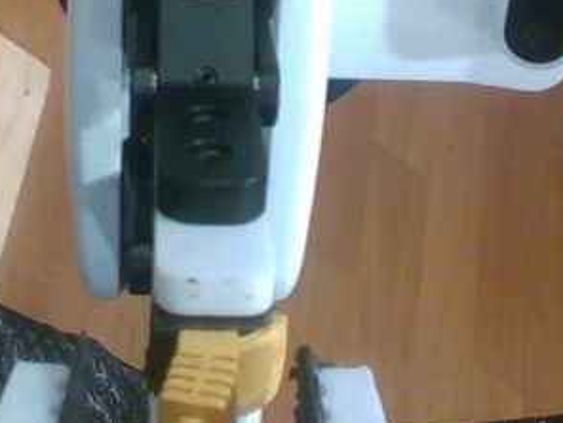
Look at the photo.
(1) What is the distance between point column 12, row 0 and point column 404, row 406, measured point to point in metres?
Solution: 1.02 m
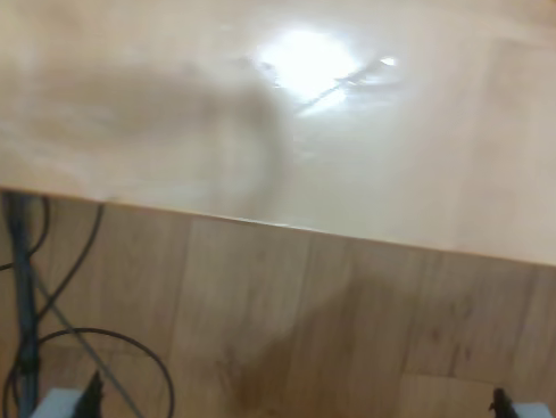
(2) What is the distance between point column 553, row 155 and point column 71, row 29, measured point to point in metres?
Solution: 0.23 m
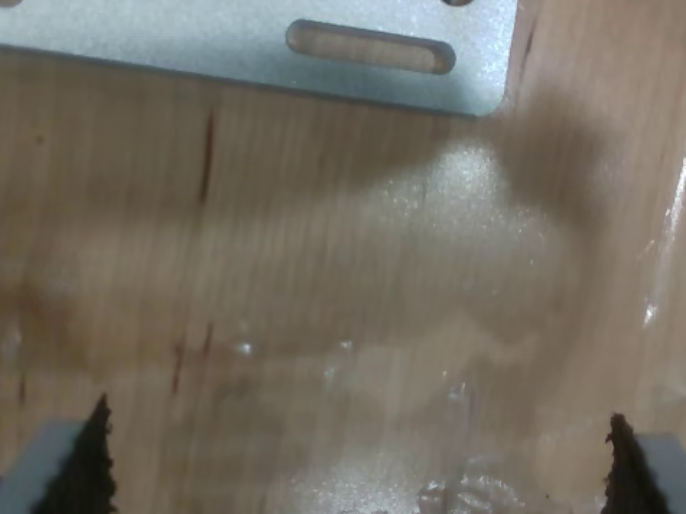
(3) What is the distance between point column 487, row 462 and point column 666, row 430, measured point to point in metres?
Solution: 0.04 m
